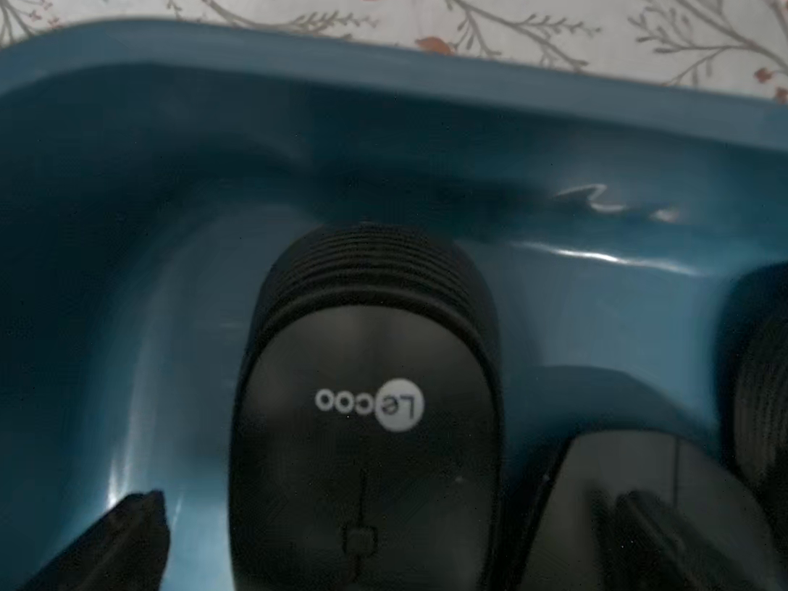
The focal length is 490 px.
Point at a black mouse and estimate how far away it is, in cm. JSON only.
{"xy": [365, 450], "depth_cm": 9.5}
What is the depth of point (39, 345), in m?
0.100
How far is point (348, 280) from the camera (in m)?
0.097
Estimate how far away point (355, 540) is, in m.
0.097
